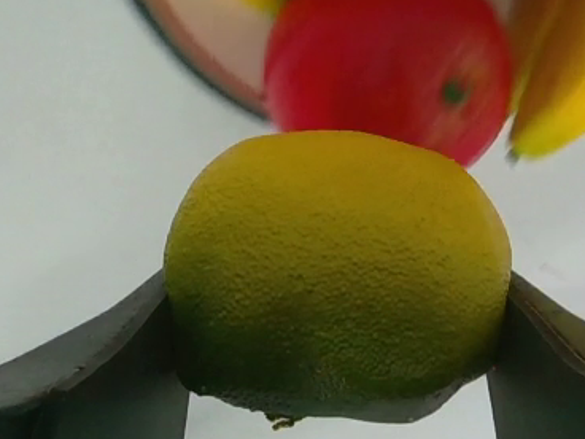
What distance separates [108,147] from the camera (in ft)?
0.853

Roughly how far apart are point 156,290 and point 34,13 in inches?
5.59

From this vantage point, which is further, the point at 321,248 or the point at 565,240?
the point at 565,240

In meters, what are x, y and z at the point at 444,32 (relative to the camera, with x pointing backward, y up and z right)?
(-0.170, 0.053, 0.042)

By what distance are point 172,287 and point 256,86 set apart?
12.7 centimetres

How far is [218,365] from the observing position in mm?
117

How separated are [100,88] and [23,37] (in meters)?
0.031

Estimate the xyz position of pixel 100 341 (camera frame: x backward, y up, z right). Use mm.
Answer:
(-102, -19, -30)

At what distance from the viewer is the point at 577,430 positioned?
0.084 metres

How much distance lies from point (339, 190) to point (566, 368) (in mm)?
49

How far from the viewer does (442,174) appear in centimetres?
12.0

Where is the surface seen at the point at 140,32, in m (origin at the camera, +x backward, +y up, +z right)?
(-0.231, 0.069, -0.055)

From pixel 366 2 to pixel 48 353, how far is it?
0.407ft

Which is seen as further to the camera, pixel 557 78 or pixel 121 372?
pixel 557 78

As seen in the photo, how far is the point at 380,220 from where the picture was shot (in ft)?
0.364

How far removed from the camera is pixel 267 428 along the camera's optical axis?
400 millimetres

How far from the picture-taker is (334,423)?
0.406 m

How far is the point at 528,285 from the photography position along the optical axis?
0.124 meters

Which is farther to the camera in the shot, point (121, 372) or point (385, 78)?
point (385, 78)

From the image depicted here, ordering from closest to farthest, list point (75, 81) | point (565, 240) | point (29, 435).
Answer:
point (29, 435) → point (75, 81) → point (565, 240)

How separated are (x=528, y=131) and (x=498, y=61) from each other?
3.3 centimetres

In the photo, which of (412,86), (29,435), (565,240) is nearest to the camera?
(29,435)

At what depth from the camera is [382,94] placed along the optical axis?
6.90 inches
